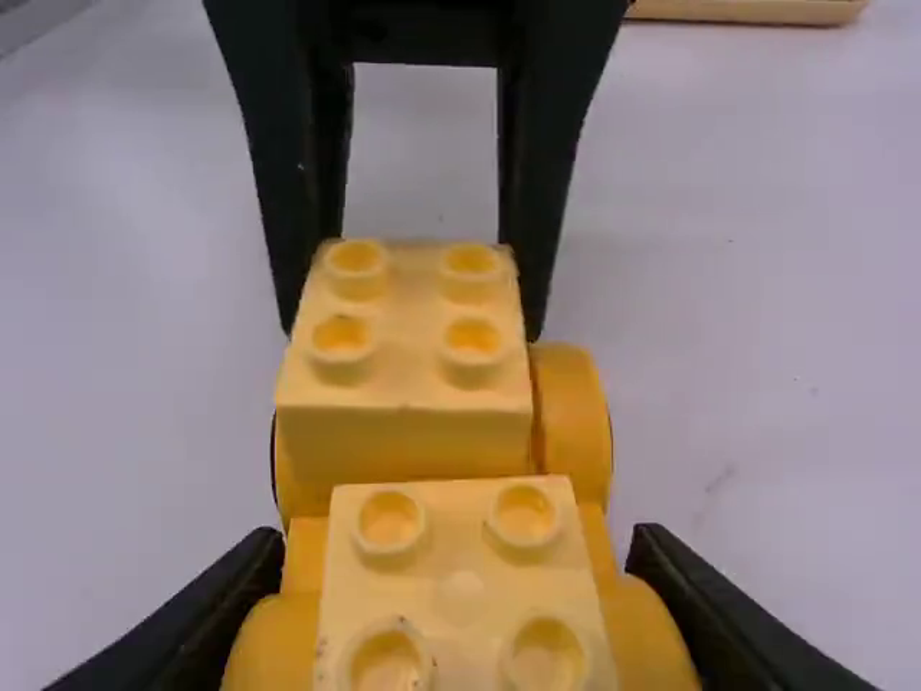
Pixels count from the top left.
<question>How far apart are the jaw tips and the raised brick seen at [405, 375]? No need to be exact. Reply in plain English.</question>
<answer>Measured from the fingertips, the raised brick seen at [405, 375] is 4 centimeters away.</answer>
